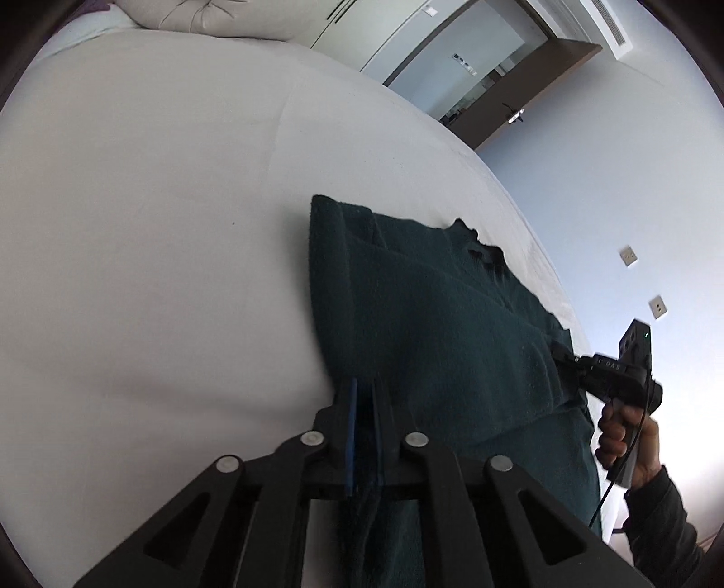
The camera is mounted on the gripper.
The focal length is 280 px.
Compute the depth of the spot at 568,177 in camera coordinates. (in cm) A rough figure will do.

125 cm

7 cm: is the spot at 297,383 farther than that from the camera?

yes

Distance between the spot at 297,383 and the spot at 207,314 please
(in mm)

51 mm

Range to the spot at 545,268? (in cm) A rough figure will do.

60 cm

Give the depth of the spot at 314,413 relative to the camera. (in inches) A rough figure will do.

5 in

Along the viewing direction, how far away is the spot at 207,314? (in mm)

111 mm

